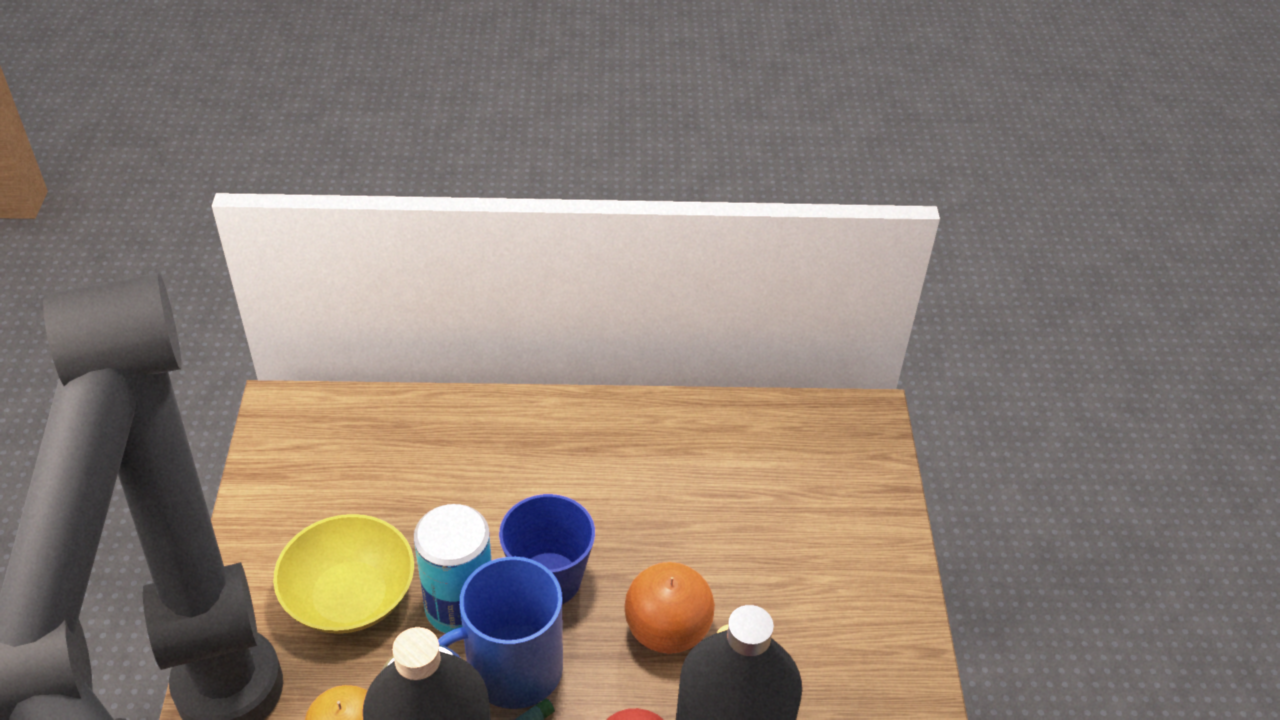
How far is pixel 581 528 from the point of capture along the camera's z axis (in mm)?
1264

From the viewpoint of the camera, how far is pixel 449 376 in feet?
5.053

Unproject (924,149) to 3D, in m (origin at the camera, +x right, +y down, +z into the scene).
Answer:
(0.691, -0.511, 3.251)

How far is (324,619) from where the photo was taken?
1.246 meters

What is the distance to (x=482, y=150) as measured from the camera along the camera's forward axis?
125.80 inches

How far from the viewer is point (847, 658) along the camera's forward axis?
124.2 centimetres

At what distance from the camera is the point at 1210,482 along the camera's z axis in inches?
101.24

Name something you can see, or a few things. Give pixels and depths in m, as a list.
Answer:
- bowl (344, 573): 1.283 m
- cup (551, 537): 1.294 m

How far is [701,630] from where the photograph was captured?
3.947 feet

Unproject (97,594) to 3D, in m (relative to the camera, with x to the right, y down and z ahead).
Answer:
(-0.942, 0.407, 2.325)

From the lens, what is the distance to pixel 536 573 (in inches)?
46.41

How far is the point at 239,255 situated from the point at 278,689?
0.465m

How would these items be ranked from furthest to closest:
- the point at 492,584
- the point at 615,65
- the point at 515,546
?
the point at 615,65 → the point at 515,546 → the point at 492,584

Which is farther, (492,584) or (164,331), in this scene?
(492,584)

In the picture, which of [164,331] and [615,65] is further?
[615,65]

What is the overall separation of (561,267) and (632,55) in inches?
85.87

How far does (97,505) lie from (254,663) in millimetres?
287

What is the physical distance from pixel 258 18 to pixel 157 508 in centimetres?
280.5
